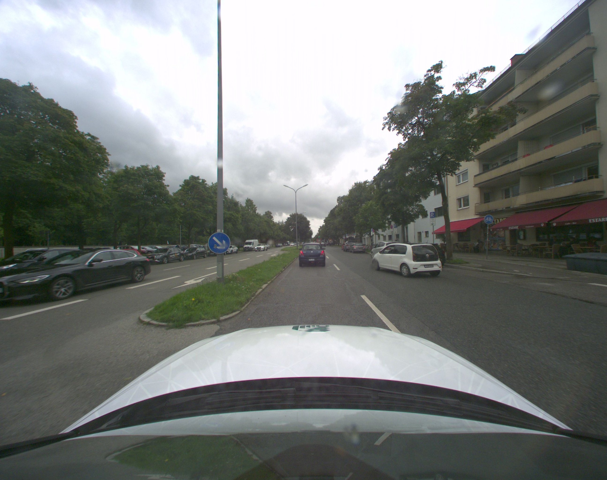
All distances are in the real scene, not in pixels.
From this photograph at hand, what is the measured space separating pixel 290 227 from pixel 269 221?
19.4 m

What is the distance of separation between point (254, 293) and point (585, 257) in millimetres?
13198

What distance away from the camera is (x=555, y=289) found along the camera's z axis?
7055 millimetres

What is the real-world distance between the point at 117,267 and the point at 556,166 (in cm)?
2652

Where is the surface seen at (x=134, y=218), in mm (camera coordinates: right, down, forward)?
(-18344, -2101, 24084)

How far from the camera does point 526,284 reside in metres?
7.86

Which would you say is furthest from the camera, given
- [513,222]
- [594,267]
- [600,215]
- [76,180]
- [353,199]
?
[353,199]

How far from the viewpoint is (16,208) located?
13.3 metres

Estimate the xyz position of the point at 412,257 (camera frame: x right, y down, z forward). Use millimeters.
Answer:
(4311, 760, 9369)

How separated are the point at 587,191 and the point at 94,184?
31.4m

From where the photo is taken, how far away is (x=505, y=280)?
28.3 feet

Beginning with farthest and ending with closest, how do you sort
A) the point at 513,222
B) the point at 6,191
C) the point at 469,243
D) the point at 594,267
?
the point at 469,243, the point at 513,222, the point at 6,191, the point at 594,267

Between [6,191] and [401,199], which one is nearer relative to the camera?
[6,191]

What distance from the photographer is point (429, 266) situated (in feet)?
30.0

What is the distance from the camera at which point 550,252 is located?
1393 cm

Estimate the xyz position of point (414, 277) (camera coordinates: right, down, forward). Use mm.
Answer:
(4404, 1565, 9369)

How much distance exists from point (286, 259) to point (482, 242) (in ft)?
58.5

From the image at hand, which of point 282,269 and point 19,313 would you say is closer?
point 19,313

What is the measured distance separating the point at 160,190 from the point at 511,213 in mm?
30784

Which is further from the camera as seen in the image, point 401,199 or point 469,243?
point 469,243

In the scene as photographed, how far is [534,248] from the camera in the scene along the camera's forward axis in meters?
14.8

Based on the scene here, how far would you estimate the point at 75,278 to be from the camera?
7.10 m

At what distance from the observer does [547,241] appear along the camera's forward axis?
15.8 metres
